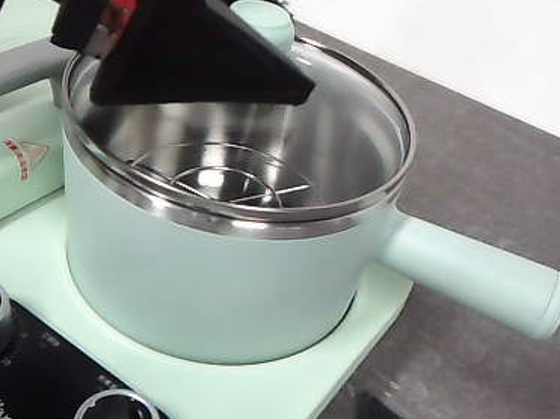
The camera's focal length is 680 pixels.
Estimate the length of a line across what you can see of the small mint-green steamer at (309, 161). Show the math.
True size ≈ 14.6 cm
Endpoints: (300, 39), (324, 335)
Apparent size = √((324 - 300)² + (335 - 39)²) = 297 px
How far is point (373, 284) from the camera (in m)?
0.364
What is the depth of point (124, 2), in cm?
23.8
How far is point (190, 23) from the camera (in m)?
0.248
